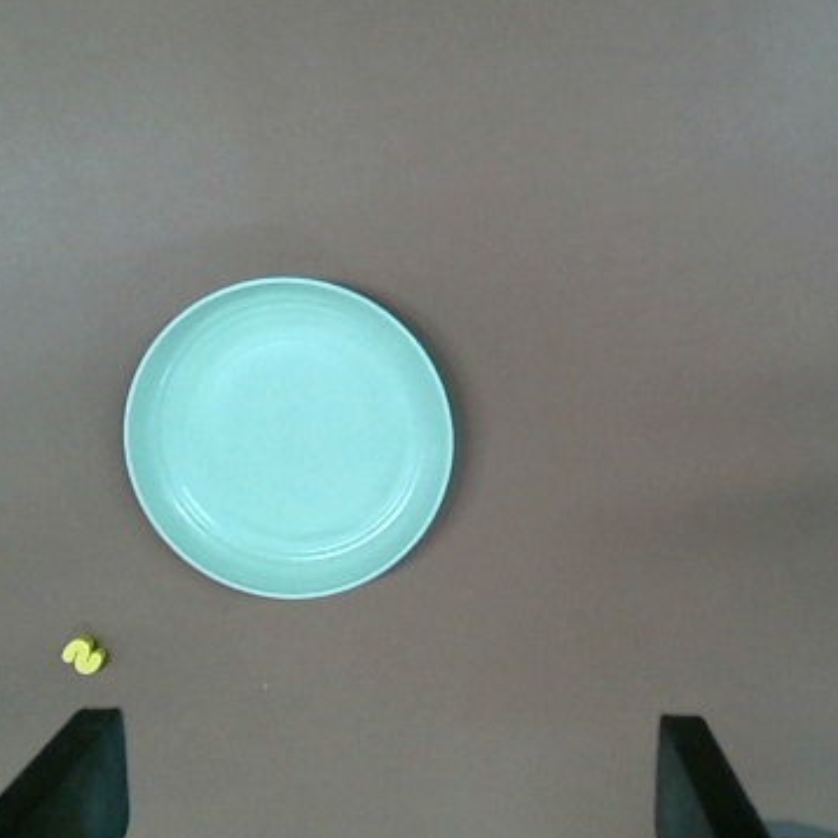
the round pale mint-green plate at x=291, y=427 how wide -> 7.8 inches
